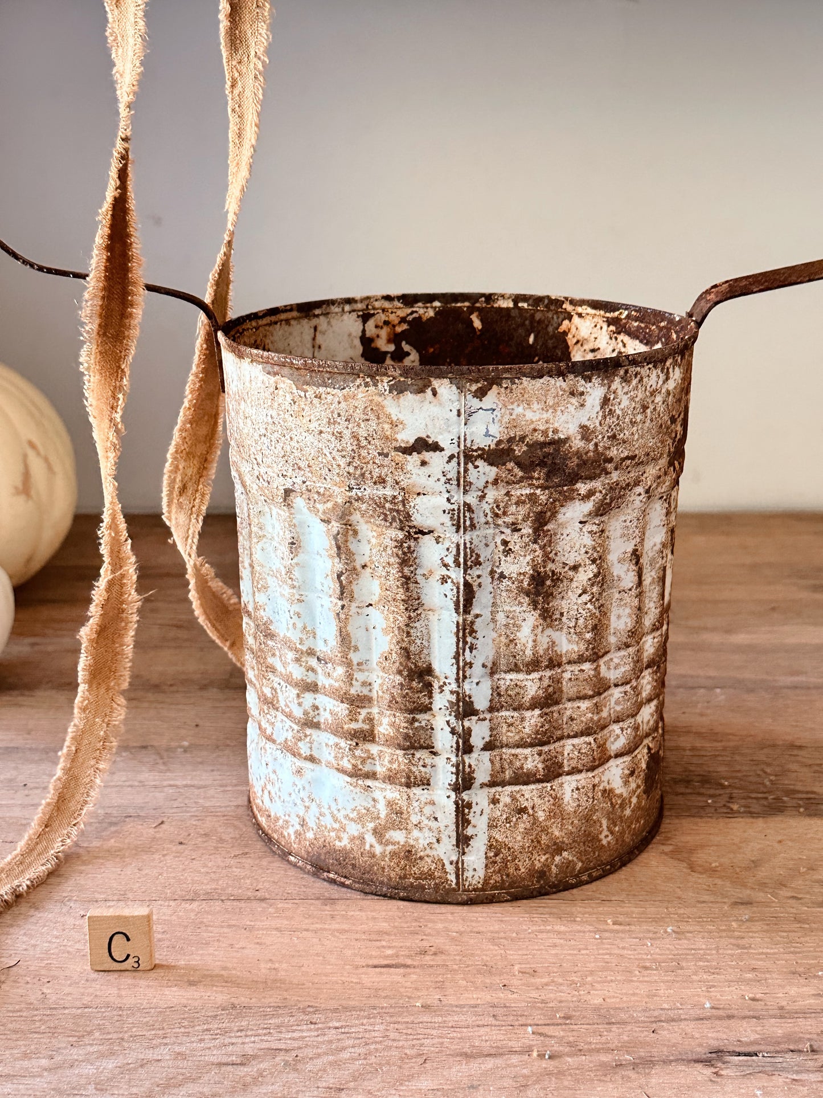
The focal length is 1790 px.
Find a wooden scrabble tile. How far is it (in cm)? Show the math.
Pixel: (121, 939)
Edges: (88, 914), (154, 963)
Size in the image = sqrt((154 - 88)**2 + (963 - 914)**2) = 82 px
True size ~ 2.5 cm
Distance = focal length * true size / size in the image = 1790 * 2.5 / 82 = 54.6 cm
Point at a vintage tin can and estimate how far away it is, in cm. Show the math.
Pixel: (458, 583)
Edges: (453, 899), (458, 298)
Size in the image = sqrt((458 - 453)**2 + (899 - 298)**2) = 601 px
True size ~ 19.5 cm
Distance = focal length * true size / size in the image = 1790 * 19.5 / 601 = 58.1 cm
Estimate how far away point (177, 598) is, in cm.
83.3
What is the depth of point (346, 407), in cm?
54.6
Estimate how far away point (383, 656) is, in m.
0.576
